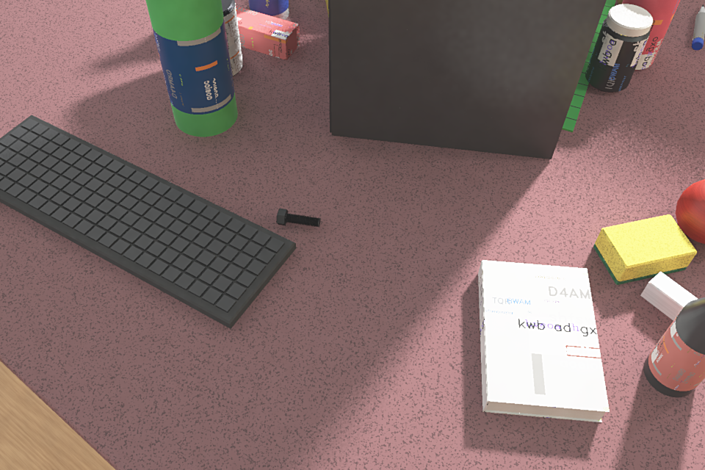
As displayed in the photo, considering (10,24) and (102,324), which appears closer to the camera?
(102,324)

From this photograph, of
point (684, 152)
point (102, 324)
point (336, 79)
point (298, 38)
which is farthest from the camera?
point (298, 38)

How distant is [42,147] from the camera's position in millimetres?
894

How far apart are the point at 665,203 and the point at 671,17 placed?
29.6cm

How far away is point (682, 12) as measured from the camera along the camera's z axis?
1146mm

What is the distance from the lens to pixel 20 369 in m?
0.713

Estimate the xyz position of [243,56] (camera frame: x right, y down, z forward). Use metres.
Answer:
(-0.168, -0.275, 1.051)

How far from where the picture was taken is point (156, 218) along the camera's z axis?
823 mm

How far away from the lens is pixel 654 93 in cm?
101.3

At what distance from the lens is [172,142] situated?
92.9 centimetres

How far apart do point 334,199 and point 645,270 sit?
14.90 inches

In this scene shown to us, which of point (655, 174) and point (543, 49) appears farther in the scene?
point (655, 174)

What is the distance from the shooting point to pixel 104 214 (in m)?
0.825

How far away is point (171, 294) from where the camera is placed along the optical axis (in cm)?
76.8

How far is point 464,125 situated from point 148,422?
52.6 cm

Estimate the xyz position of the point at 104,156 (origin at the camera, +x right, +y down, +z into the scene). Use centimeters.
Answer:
(-32.1, -10.1, 88.6)

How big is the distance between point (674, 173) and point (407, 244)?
383mm
